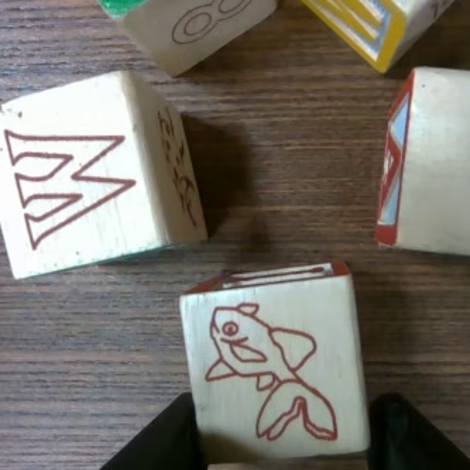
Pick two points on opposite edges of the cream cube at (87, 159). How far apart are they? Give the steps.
Real size ≈ 2.9 cm
Edges: (70, 85), (110, 259)
Size in the image = √((110 - 70)² + (259 - 85)²) = 179 px
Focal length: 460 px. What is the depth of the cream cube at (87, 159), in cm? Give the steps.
Distance from the camera = focal length · real size / size in the image = 460 · 2.9 / 179 = 7.5 cm
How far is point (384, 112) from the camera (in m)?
0.103
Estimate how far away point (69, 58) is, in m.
0.107
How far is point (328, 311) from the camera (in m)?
0.079
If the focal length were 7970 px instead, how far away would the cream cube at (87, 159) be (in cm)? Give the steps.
Distance from the camera = focal length · real size / size in the image = 7970 · 2.9 / 179 = 129.1 cm
